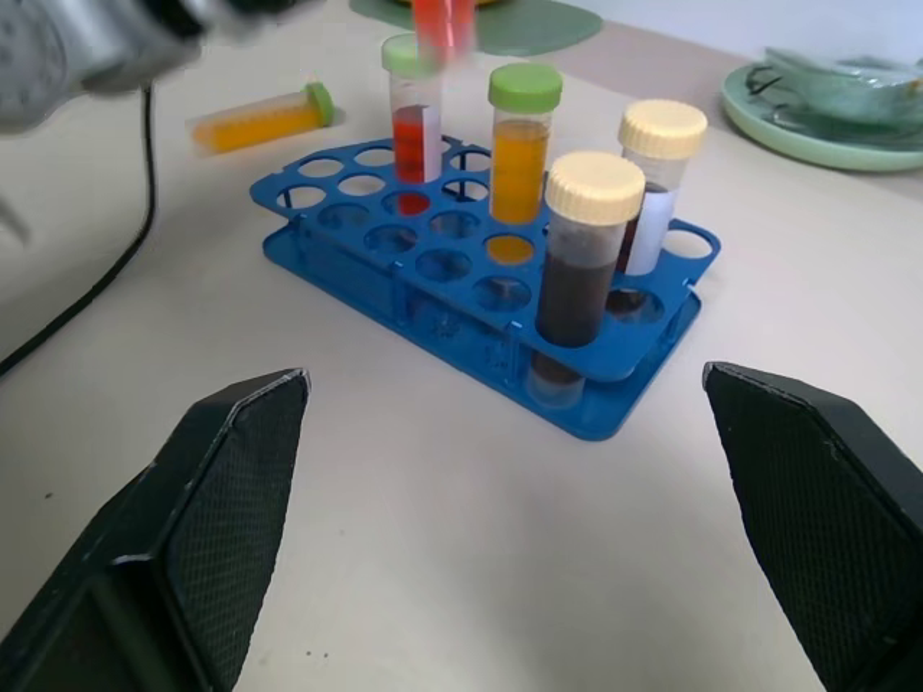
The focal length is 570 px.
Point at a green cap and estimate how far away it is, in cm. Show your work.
Location: (524, 87)
Edge pixels: (489, 88), (561, 88)
Apparent span = 561 - 489 = 72 px
Actual span ≈ 3.3 cm
Distance from the camera = focal length × actual span / apparent span = 570 × 3.3 / 72 = 26.1 cm
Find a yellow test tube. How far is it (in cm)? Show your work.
Location: (293, 114)
Edge pixels: (194, 137), (332, 100)
Apparent span = √((332 - 194)² + (137 - 100)²) = 143 px
Actual span ≈ 11.4 cm
Distance from the camera = focal length × actual span / apparent span = 570 × 11.4 / 143 = 45.4 cm
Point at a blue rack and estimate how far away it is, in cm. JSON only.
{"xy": [418, 273], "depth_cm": 27.9}
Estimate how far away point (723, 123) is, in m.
0.497
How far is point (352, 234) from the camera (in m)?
0.296
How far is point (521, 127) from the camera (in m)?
0.267
